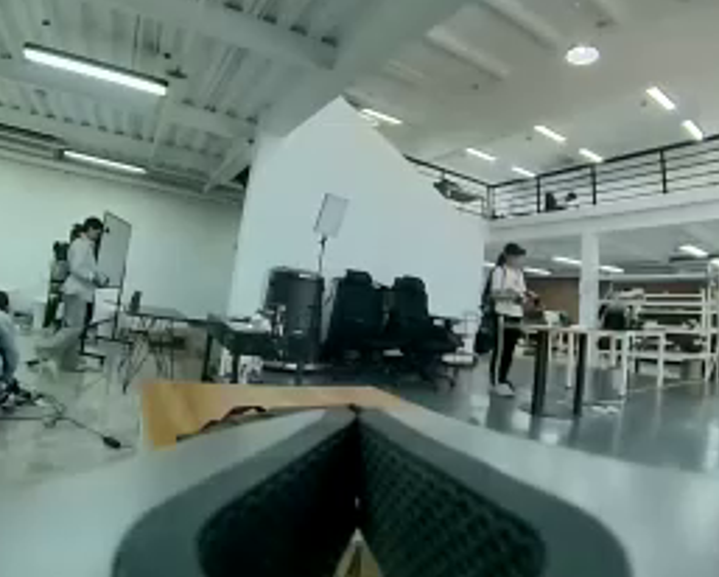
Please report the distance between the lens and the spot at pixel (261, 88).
About 3.43 m from the camera.
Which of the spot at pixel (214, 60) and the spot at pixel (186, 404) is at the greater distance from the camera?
It would be the spot at pixel (214, 60).
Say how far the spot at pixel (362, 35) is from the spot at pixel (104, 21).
Roughly 2.00 m in a straight line.
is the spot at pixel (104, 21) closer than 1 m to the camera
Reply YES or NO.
NO
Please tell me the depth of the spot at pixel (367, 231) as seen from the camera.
5.22 m from the camera.
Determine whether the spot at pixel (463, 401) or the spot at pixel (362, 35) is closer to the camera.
The spot at pixel (362, 35) is in front.
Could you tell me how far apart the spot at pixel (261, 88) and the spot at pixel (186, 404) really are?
About 3.06 m, straight-line.
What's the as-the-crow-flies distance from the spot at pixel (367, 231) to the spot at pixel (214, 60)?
Just about 2.83 m.
